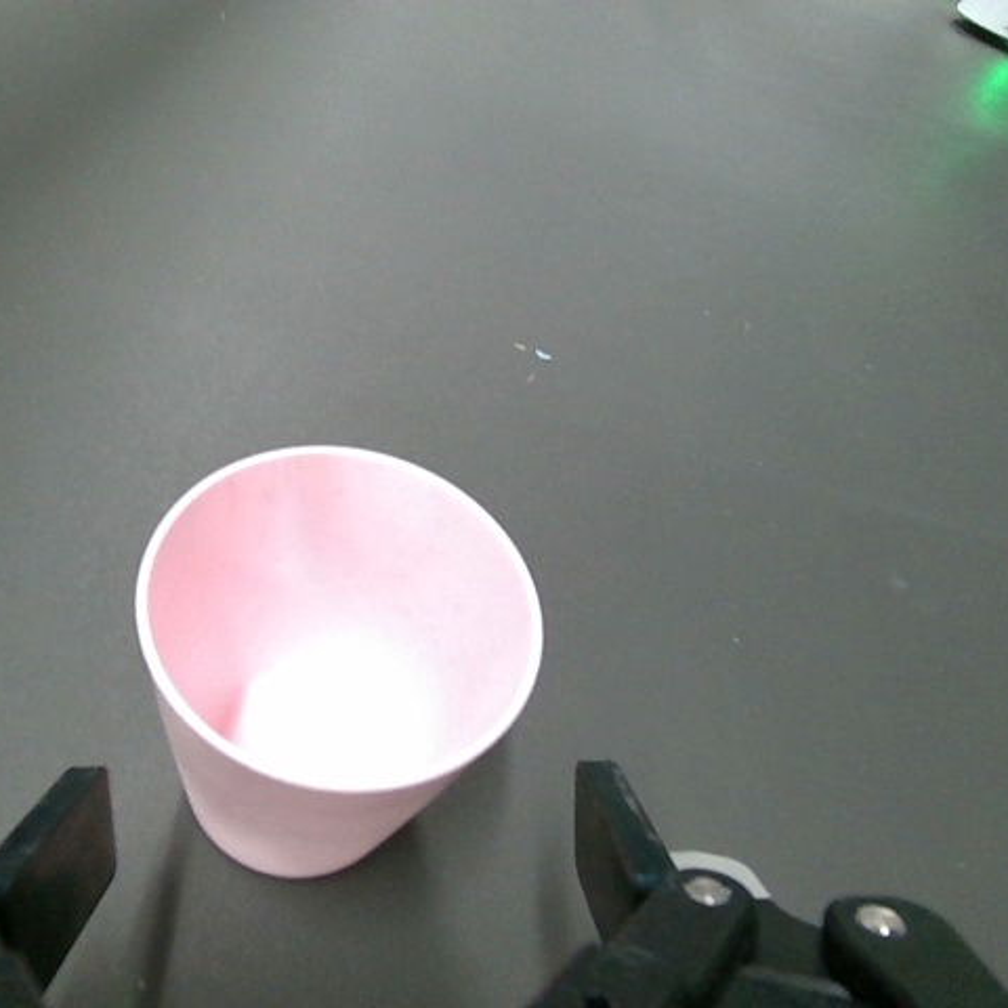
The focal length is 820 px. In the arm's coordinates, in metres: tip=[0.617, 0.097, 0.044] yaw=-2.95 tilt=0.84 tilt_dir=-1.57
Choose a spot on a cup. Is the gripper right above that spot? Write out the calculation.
Cup: pixel (339, 614)
Going straight down, the gripper lands at: (335, 853)
Offset right in the image ≈ -0.002 m
Offset up in the image ≈ 0.055 m
Image right, in the arm's axes = (cos(yaw), sin(yaw)) = (cos(-2.95), sin(-2.95)) = (-0.982, -0.190)
Image up, in the arm's axes = (-sin(yaw), cos(yaw)) = (0.190, -0.982)
Move = offset right × image right + offset up × image up = -0.002 × (-0.982, -0.190) + 0.055 × (0.190, -0.982) = (0.012, -0.054) m
Goal = tip + move = (0.617, 0.097) + (0.012, -0.054) = (0.629, 0.043) m
Distance to move = √(0.012² + (-0.054)²) = 0.055 m
Lined up (within 0.02 m)? 0.055 ≥ 0.02, so no
